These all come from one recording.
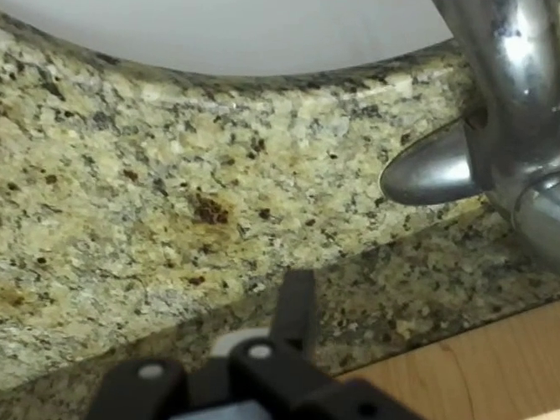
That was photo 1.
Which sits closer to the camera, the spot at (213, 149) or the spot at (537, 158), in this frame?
The spot at (537, 158).

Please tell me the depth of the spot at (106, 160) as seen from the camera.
About 13.1 inches.

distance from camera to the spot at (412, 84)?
12.0 inches, roughly.

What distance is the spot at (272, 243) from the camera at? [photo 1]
Somewhere near 15.0 inches.

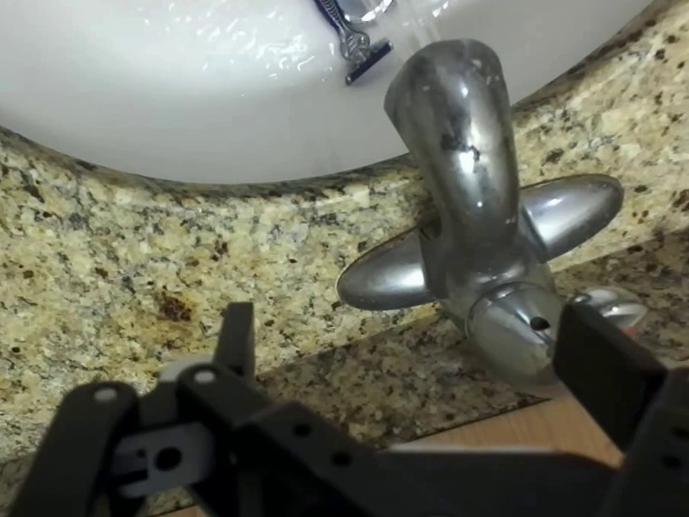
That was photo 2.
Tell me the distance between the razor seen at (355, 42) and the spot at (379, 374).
It comes to 8.8 inches.

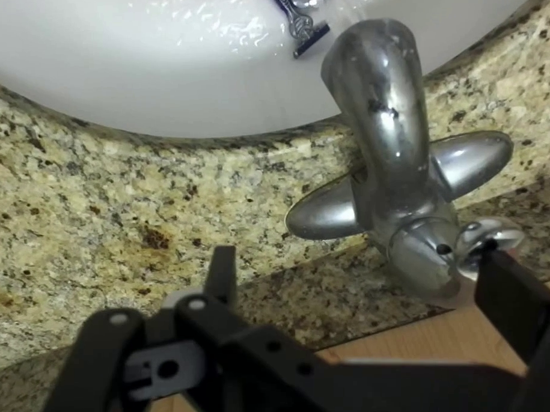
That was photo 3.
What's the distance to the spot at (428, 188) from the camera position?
Roughly 9.5 inches from the viewpoint.

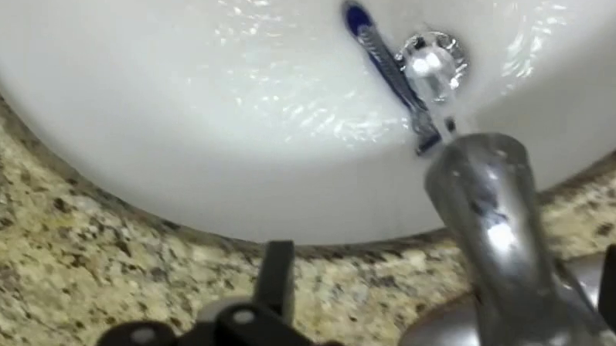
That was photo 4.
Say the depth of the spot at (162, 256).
It's roughly 12.8 inches from the lens.

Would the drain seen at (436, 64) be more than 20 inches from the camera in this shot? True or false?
False

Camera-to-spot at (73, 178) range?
The depth is 12.6 inches.

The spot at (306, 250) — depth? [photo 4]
Estimated at 12.9 inches.

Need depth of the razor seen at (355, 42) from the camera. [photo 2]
Somewhere near 15.1 inches.

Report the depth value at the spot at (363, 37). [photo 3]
7.2 inches or so.

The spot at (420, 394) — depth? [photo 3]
I'd estimate 3.4 inches.

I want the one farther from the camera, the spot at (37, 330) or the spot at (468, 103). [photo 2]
The spot at (37, 330) is more distant.

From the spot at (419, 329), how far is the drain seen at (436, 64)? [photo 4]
6.0 inches or so.

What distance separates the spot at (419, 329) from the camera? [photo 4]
Roughly 12.8 inches.

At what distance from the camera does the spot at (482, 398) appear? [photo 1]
Maybe 11.3 inches.

